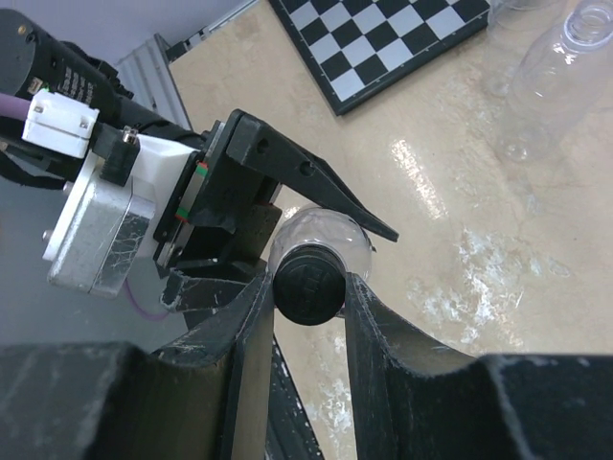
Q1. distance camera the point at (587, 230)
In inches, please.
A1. 15.7

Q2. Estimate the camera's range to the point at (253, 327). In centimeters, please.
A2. 9.2

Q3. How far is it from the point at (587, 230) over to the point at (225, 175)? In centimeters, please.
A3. 39.9

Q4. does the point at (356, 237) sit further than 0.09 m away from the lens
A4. Yes

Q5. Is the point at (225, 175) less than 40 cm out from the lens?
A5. Yes

